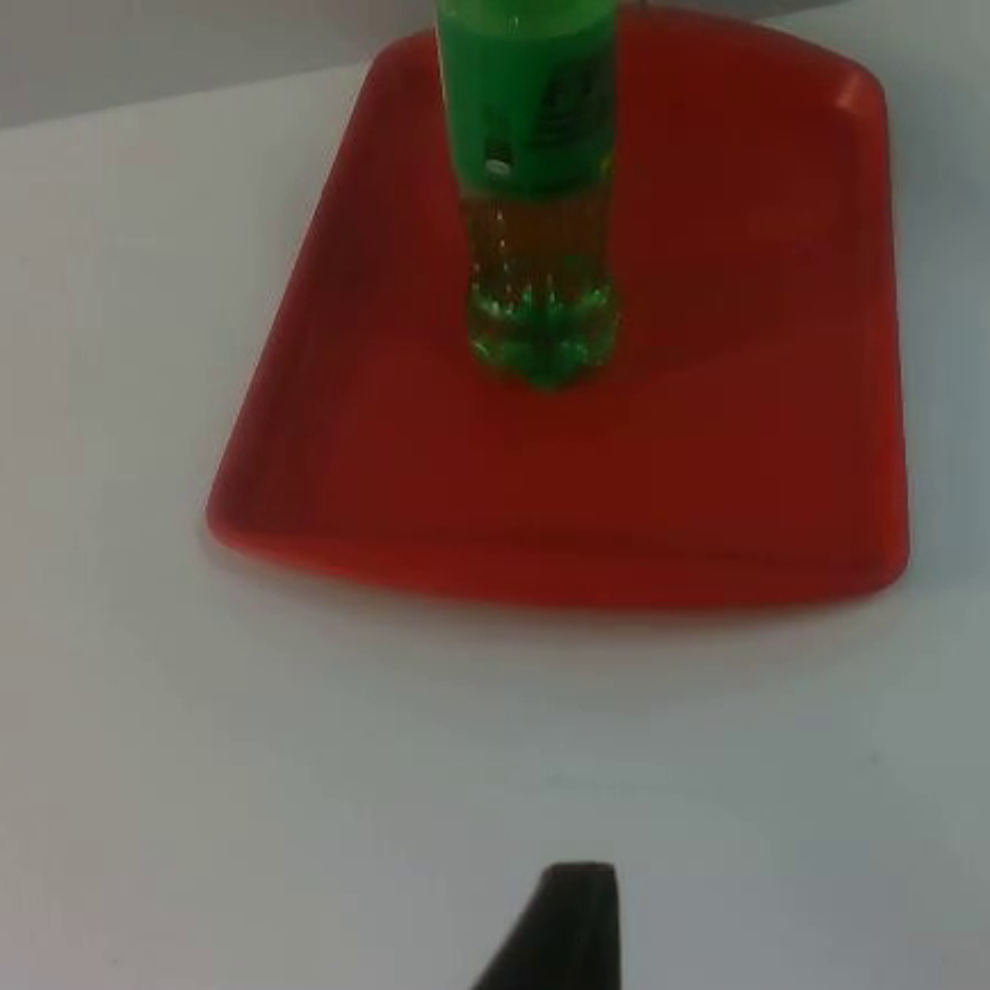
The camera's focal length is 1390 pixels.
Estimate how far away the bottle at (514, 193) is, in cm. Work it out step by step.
True size ≈ 5.3 cm
Endpoints: (460, 194), (609, 193)
Size in pixels = sqrt((609 - 460)^2 + (194 - 193)^2) = 149 px
Depth = focal length * true size / size in pixels = 1390 * 5.3 / 149 = 49.4 cm
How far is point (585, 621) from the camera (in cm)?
49.5
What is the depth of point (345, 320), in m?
0.585
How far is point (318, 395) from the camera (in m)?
0.555
